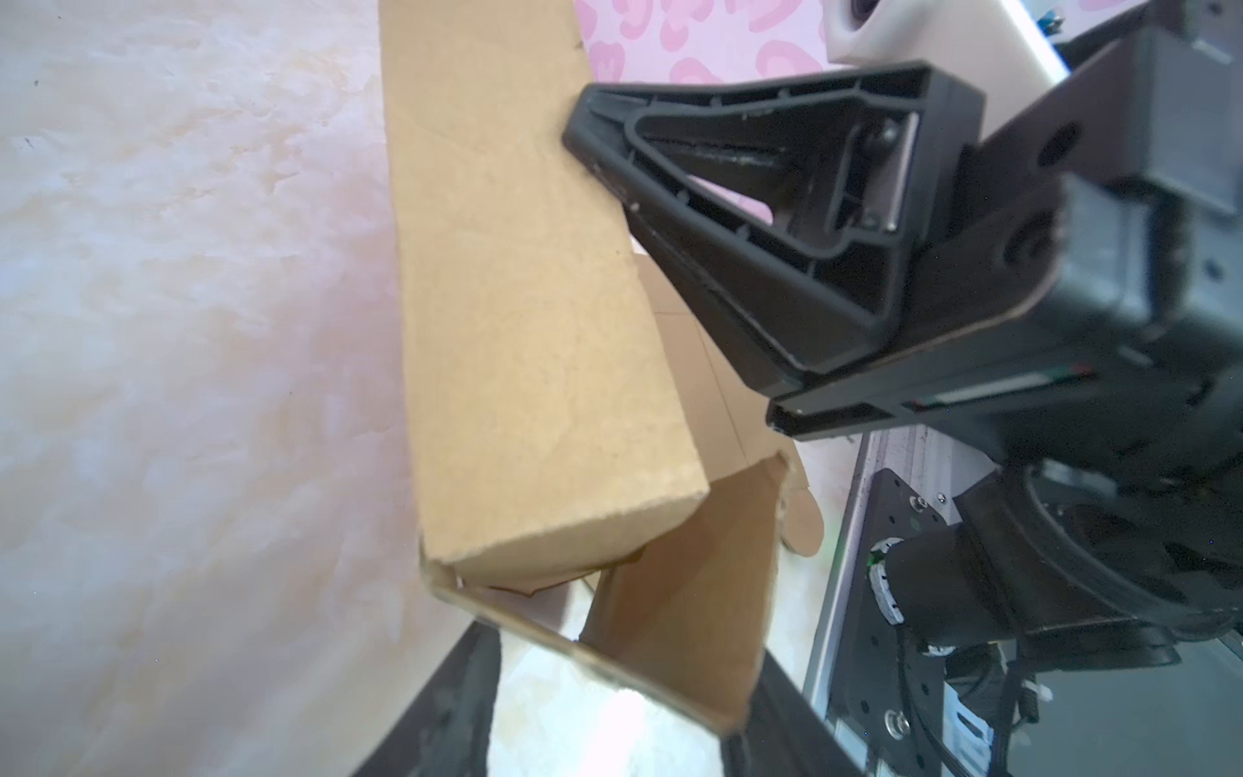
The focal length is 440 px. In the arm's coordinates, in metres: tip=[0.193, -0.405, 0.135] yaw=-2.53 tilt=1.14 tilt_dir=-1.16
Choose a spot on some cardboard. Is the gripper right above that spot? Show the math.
Cardboard: pixel (559, 471)
Spot straight below the gripper: (483, 688)
Gap right in the image ~ -0.021 m, after correcting for the viewing angle (in raw pixels, the point is right of the landing spot)
Gap up in the image ~ 0.019 m
Image right, in the arm's axes = (cos(yaw), sin(yaw)) = (cos(-2.53), sin(-2.53)) = (-0.819, -0.574)
Image up, in the arm's axes = (-sin(yaw), cos(yaw)) = (0.574, -0.819)
Move = gap right * image right + gap up * image up = -0.021 * (-0.819, -0.574) + 0.019 * (0.574, -0.819) = (0.028, -0.004) m
Goal = tip + move = (0.193, -0.405) + (0.028, -0.004) = (0.221, -0.409) m
Length of the move = sqrt(0.028**2 + (-0.004)**2) = 0.028 m
Lined up (within 0.02 m)? 0.028 >= 0.02, so no
